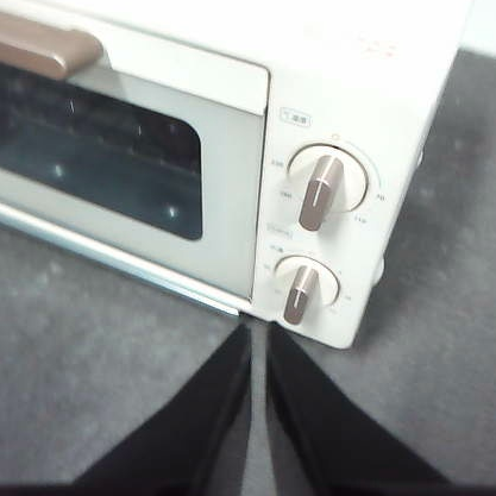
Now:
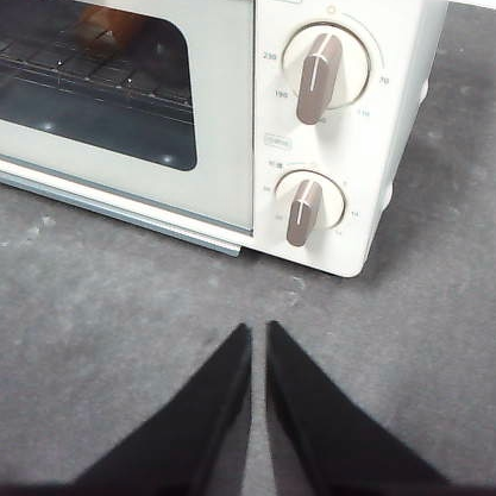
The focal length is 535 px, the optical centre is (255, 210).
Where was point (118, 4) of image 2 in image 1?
[138, 100]
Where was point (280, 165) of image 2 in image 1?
[280, 250]
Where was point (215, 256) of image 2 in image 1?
[215, 315]
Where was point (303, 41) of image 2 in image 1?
[309, 157]
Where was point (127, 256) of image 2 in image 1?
[131, 309]
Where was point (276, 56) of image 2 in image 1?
[283, 164]
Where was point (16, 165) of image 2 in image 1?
[27, 217]
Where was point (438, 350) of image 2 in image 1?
[419, 419]
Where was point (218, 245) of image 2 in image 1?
[218, 308]
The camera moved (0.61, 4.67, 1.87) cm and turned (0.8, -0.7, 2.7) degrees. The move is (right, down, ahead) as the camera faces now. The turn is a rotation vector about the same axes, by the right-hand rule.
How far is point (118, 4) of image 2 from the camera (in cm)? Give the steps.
Match in image 1: (138, 100)
Lens distortion: small
Without the rotation = (138, 100) rotated by (-0.8, 0.7, -2.7) degrees = (140, 113)
Shift in y = 113 - 4 = 109 px
Pixels from centre = 113 - 210 = -97 px
Depth = (focal length · move down - pixels from centre · move ahead) / shift = (535 · 4.67 - (-97) · 1.87) / 109 = (2498.45 - (-181.39)) / 109 = 2679.84 / 109 = 24.6 cm
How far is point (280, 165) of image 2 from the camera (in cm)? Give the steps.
Match in image 1: (280, 250)
Lens distortion: small
Without the rotation = (280, 250) rotated by (-0.8, 0.7, -2.7) degrees = (289, 256)
Shift in y = 256 - 165 = 91 px
Pixels from centre = 256 - 210 = 46 px
Depth = (focal length · move down - pixels from centre · move ahead) / shift = (535 · 4.67 - 46 · 1.87) / 91 = (2498.45 - 86.02) / 91 = 2412.43 / 91 = 26.5 cm
